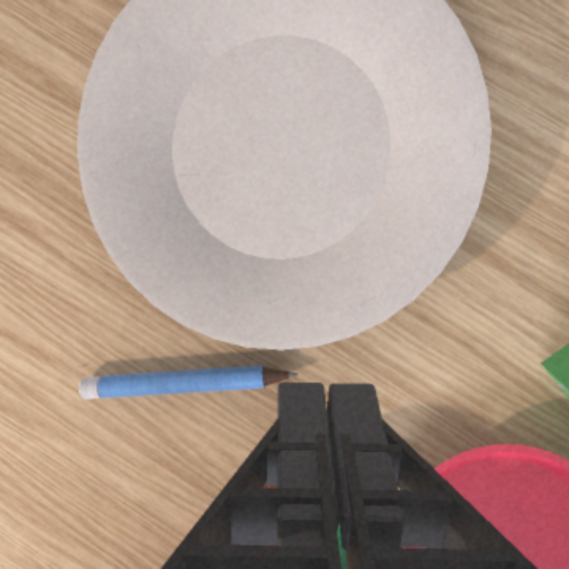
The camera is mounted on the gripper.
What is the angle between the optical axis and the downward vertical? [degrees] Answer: 8
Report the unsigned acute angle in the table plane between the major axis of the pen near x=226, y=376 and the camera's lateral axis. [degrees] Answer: 6
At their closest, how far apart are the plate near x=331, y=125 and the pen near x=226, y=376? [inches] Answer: 0.6
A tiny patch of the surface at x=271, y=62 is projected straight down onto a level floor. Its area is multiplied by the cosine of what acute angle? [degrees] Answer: 0
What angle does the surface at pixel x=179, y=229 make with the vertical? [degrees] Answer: 62
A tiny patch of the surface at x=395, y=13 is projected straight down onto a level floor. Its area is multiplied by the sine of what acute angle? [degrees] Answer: 69
